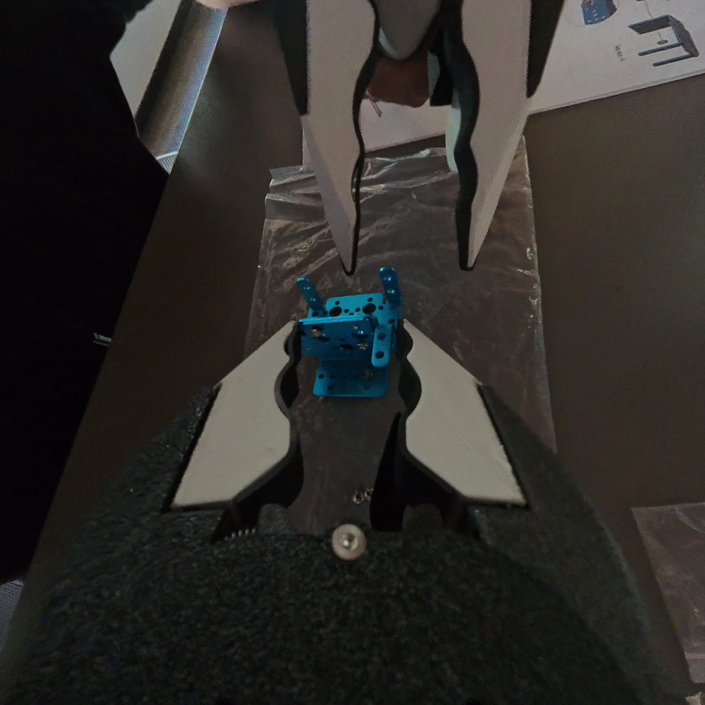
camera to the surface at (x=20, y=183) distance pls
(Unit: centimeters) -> Around 17.9 cm
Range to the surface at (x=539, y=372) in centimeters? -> Around 15.4 cm
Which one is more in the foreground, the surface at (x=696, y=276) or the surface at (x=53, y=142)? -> The surface at (x=696, y=276)
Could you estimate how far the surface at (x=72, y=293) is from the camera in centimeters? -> Around 20.8 cm
